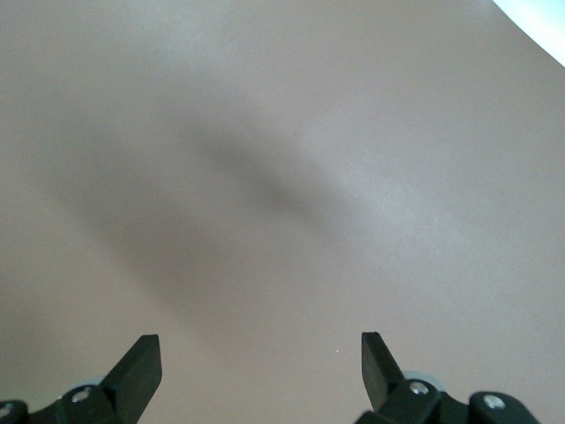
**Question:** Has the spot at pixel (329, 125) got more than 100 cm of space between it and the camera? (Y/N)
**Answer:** N

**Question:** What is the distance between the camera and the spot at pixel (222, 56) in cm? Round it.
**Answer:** Close to 48 cm.

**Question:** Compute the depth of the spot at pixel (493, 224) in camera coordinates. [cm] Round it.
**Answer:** 44 cm.

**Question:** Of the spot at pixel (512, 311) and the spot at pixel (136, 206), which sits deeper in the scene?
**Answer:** Farther: the spot at pixel (136, 206)

